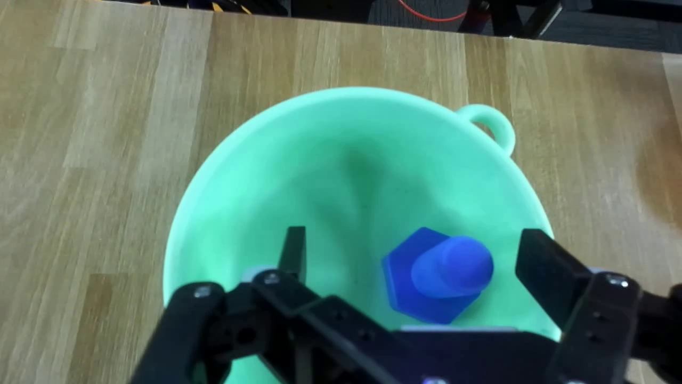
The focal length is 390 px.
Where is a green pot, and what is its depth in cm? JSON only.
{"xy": [358, 163], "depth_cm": 21.7}
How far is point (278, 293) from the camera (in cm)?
10.8
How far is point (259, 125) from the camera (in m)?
0.164
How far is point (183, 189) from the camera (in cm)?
21.1
